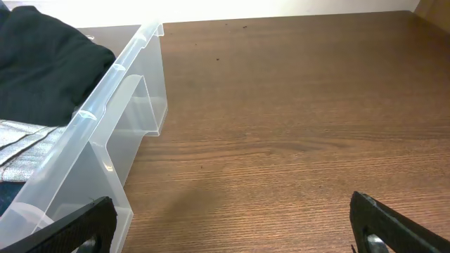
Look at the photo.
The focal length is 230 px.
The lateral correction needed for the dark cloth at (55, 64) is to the left.
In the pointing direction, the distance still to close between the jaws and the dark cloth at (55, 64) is 6 inches.
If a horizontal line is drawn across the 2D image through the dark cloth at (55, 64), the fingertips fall below it.
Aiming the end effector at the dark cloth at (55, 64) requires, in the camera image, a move up.
